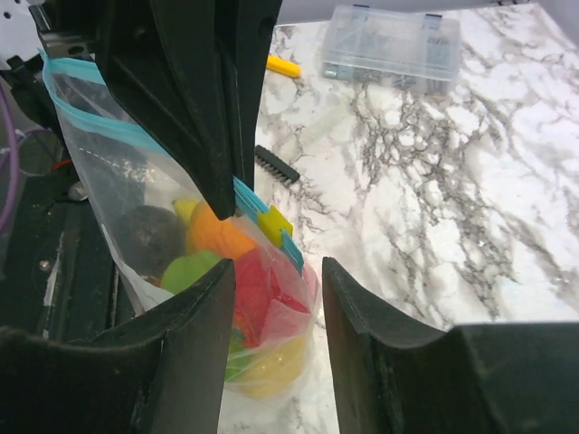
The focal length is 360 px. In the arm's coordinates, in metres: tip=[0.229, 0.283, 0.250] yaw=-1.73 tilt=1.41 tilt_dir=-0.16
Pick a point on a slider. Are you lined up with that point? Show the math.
Slider: pixel (273, 224)
Going straight down, the gripper lands at: (277, 265)
Offset right in the picture ≈ -0.001 m
Offset up in the picture ≈ 0.007 m
Picture right, in the arm's axes = (cos(yaw), sin(yaw)) = (cos(-1.73), sin(-1.73)) = (-0.159, -0.987)
Picture up, in the arm's axes = (-sin(yaw), cos(yaw)) = (0.987, -0.159)
Move = offset right × picture right + offset up × picture up = -0.001 × (-0.159, -0.987) + 0.007 × (0.987, -0.159) = (0.007, 0.000) m
Target = tip + move = (0.229, 0.283) + (0.007, 0.000) = (0.236, 0.283) m
Distance to move = √(0.007² + 0.000²) = 0.007 m
Lined up (within 0.02 m)? 0.007 < 0.02, so yes
